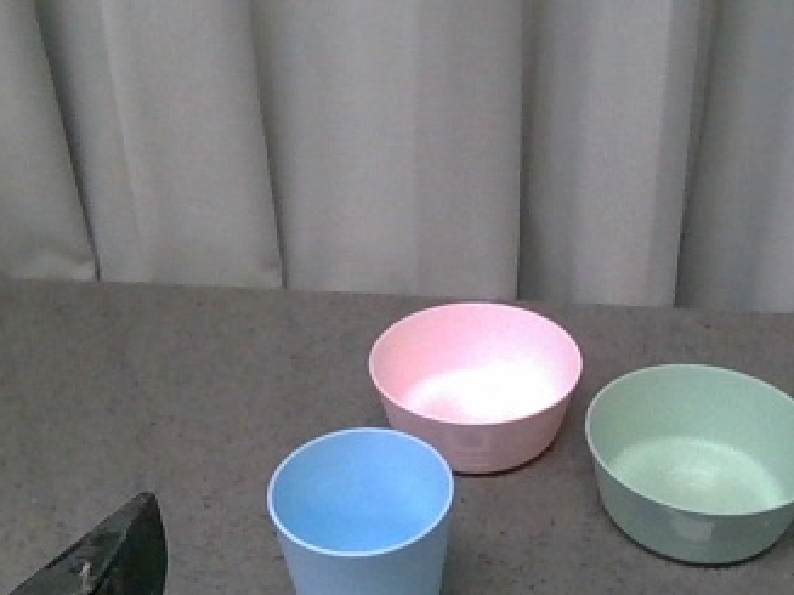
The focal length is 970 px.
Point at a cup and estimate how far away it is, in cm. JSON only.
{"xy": [360, 496], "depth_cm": 44.8}
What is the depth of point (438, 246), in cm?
68.0
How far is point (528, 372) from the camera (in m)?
0.592
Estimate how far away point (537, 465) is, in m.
0.543
